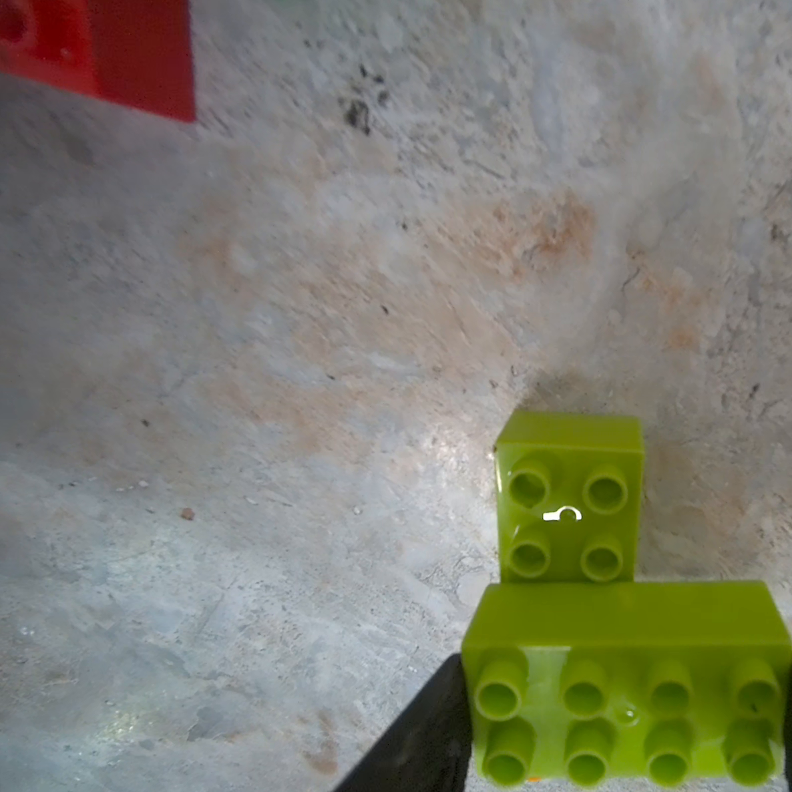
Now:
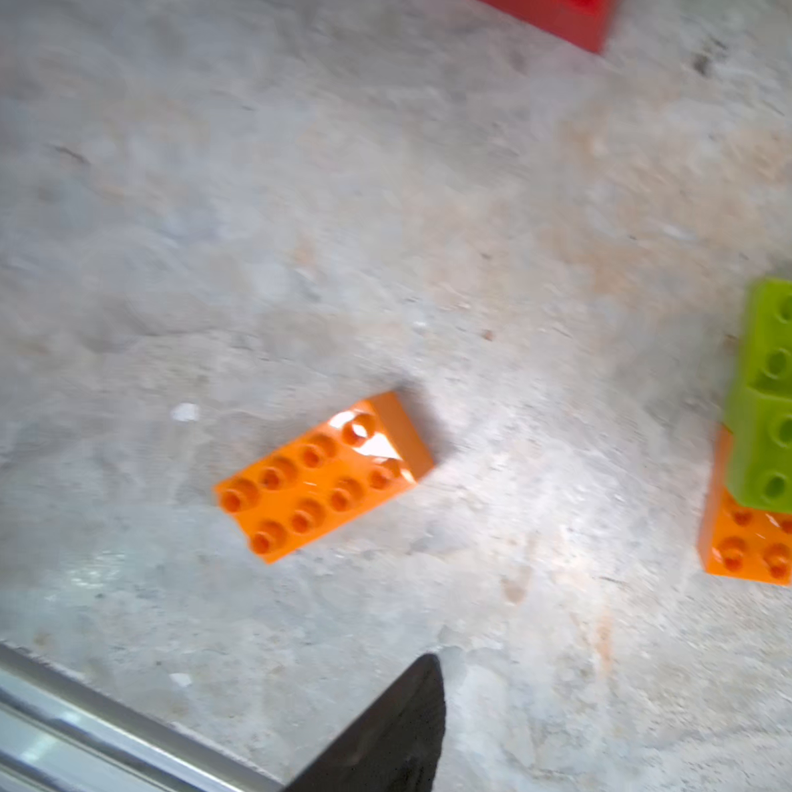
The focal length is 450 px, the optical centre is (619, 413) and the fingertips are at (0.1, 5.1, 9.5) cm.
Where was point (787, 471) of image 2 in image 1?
[516, 748]
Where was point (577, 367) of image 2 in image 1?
[313, 539]
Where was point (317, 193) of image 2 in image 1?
out of view
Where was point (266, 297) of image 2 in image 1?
out of view
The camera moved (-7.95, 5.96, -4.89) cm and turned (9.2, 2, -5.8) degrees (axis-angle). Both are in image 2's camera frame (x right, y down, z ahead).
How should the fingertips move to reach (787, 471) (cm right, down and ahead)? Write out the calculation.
Same point in image 1: (516, 748)
Lens distortion: small
With the camera's turn undone = (516, 748) rotated by (-9.2, -2, 5.8) degrees = (439, 866)
Parallax in y = 866 − 471 = 395 px
Pixels from centre = 866 − 413 = 453 px
Depth = (focal length × move down − pixels from centre × move ahead) ÷ parallax = (450 × 5.96 − 453 × (-4.89)) ÷ 395 = (2682 − (-2215.17)) ÷ 395 = 4897.17 ÷ 395 = 12.4 cm
Right of the camera = (x − centre x) × depth ÷ focal length = (787 − 619) × 12.4 ÷ 450 = 4.6 cm
Down from the camera = (y − centre y) × depth ÷ focal length = (471 − 413) × 12.4 ÷ 450 = 1.6 cm
From the fingertips = (right, down, depth) − fingertips = (4.6, 1.6, 12.4) − (0.1, 5.1, 9.5) = (4.5, -3.5, 2.9) cm
Between the fingers? no
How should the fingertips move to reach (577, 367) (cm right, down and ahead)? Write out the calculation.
Same point in image 1: (313, 539)
Lens distortion: small
With the camera's turn undone = (313, 539) rotated by (-9.2, -2, 5.8) degrees = (255, 590)
Parallax in x = 255 − 577 = -322 px
Pixels from centre = 255 − 619 = -364 px
Depth = (focal length × move right − pixels from centre × move ahead) ÷ parallax = (450 × (-7.95) − (-364) × (-4.89)) ÷ (-322) = (-3577.5 − 1779.96) ÷ (-322) = -5357.46 ÷ (-322) = 16.6 cm
Right of the camera = (x − centre x) × depth ÷ focal length = (577 − 619) × 16.6 ÷ 450 = -1.5 cm
Down from the camera = (y − centre y) × depth ÷ focal length = (367 − 413) × 16.6 ÷ 450 = -1.7 cm
From the fingertips = (right, down, depth) − fingertips = (-1.5, -1.7, 16.6) − (0.1, 5.1, 9.5) = (-1.6, -6.8, 7.1) cm
Between the fingers? no
